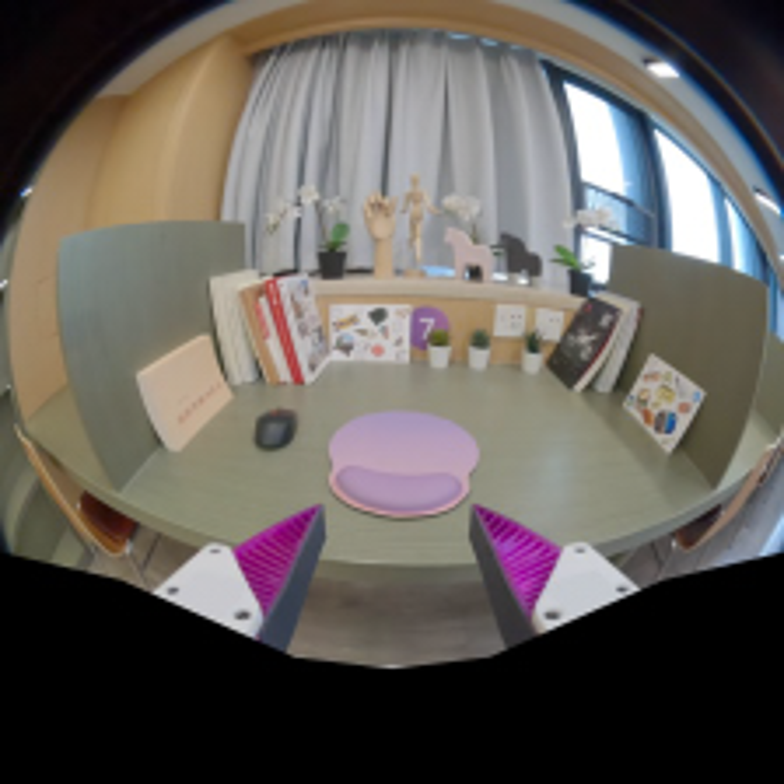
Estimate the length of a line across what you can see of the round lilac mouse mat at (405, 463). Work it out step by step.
Physical size ≈ 20.9 cm
Edges: (330, 463), (474, 463)
Size in the image = 474 - 330 = 144 px
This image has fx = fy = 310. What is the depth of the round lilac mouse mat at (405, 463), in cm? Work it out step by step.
Distance from the camera = focal length × physical size / size in the image = 310 × 20.9 / 144 = 45.0 cm
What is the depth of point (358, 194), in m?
0.910
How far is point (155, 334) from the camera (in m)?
0.418
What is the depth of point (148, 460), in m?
0.398
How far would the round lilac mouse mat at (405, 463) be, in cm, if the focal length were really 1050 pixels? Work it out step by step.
Distance from the camera = focal length × physical size / size in the image = 1050 × 20.9 / 144 = 152.4 cm
